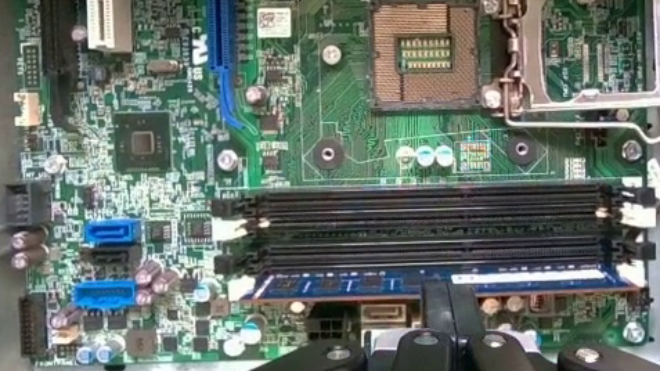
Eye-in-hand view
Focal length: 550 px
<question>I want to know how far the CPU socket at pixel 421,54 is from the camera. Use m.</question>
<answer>~0.211 meters</answer>
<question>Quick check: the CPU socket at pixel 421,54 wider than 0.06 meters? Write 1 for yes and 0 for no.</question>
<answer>0</answer>
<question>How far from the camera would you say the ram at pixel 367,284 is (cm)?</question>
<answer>~19.8 centimeters</answer>
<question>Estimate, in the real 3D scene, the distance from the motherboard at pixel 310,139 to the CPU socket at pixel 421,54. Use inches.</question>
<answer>~2.1 inches</answer>
